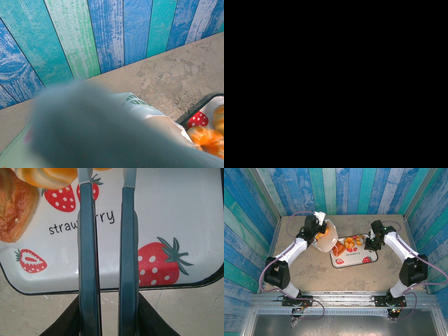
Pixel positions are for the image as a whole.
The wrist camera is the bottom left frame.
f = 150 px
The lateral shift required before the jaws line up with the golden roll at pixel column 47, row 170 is 0.068 m to the left.
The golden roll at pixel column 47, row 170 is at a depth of 0.168 m.
